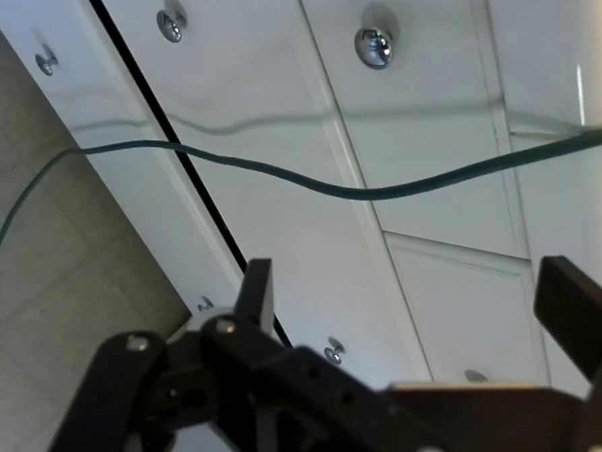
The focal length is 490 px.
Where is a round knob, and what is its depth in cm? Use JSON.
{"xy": [374, 42], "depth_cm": 35.1}
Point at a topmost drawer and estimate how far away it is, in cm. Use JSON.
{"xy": [415, 106], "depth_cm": 36.5}
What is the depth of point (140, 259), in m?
1.087
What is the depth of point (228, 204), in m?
0.655
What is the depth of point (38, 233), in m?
0.935
